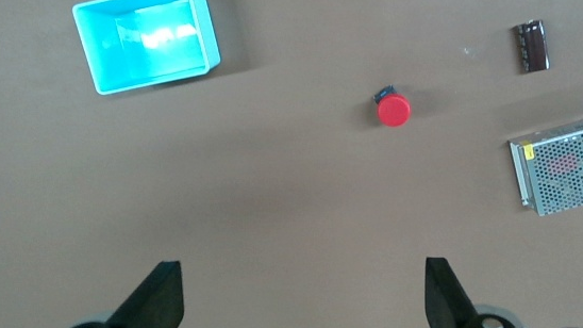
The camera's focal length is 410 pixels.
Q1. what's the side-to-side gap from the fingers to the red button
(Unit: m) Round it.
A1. right: 0.08

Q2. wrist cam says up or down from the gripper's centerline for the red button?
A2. up

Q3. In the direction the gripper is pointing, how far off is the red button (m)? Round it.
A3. 0.32

